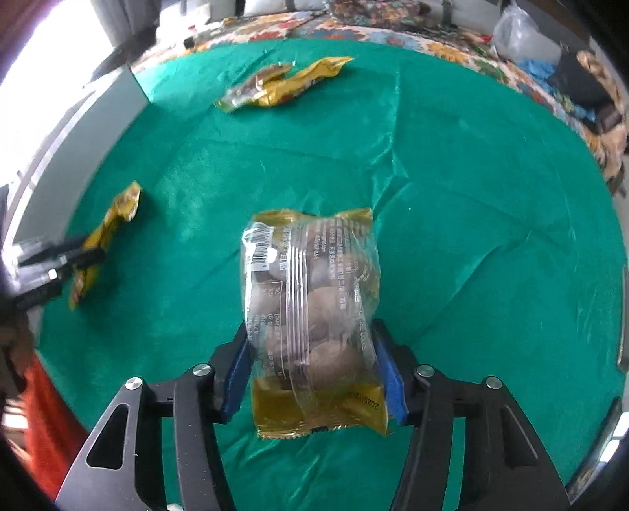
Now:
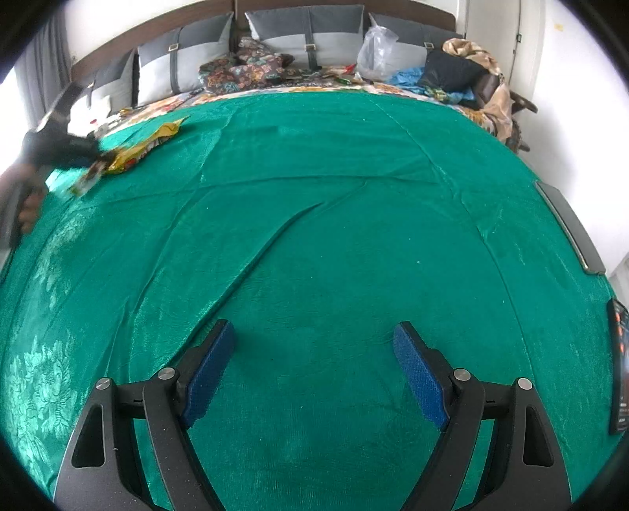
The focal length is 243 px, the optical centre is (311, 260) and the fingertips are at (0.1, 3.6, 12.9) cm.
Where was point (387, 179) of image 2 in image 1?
[542, 234]
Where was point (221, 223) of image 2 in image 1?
[427, 235]
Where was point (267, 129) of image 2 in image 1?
[449, 117]
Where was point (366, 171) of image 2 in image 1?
[531, 216]
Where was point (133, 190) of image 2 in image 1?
[300, 142]
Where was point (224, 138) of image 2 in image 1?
[403, 108]
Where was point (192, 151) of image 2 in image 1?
[368, 112]
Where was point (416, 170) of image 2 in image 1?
[559, 228]
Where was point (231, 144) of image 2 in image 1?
[413, 120]
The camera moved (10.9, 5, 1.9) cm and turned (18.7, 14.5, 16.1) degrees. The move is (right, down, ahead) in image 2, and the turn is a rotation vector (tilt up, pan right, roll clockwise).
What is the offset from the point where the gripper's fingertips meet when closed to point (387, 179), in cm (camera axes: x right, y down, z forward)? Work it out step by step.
Match in image 1: (542, 234)
Lens distortion: too large to triangulate
Depth ≈ 20.1 cm
Right of the camera ≈ 6.7 cm
Down from the camera ≈ -7.2 cm
From the fingertips = (right, down, depth) - fingertips = (6.7, -7.2, 20.1) - (0.1, 3.6, 12.9) = (6.6, -10.8, 7.2) cm
Between the fingers? no
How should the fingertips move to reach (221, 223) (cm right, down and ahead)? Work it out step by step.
Match in image 1: (427, 235)
Lens distortion: too large to triangulate
Depth ≈ 16.8 cm
Right of the camera ≈ -6.6 cm
Down from the camera ≈ -2.7 cm
From the fingertips = (right, down, depth) - fingertips = (-6.6, -2.7, 16.8) - (0.1, 3.6, 12.9) = (-6.7, -6.3, 3.9) cm
Between the fingers? no
